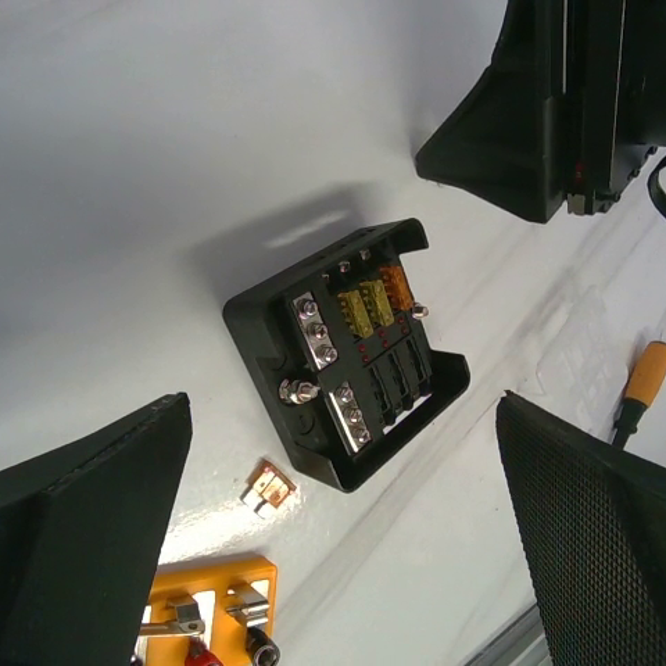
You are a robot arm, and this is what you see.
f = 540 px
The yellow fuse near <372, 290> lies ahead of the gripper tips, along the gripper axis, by 3 inches.
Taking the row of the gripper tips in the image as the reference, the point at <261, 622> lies below it.
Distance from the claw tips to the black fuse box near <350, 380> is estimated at 3 inches.
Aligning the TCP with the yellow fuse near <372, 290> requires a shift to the right.
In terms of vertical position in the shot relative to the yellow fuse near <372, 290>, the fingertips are further down.
